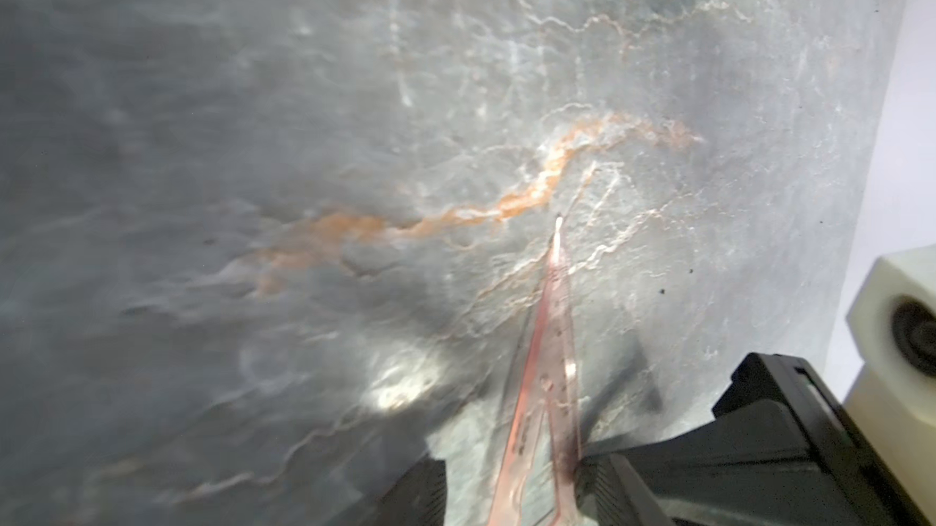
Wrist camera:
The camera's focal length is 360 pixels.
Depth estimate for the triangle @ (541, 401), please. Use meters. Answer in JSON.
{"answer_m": 0.121}

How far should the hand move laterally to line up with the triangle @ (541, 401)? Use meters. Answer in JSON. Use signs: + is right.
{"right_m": 0.010}

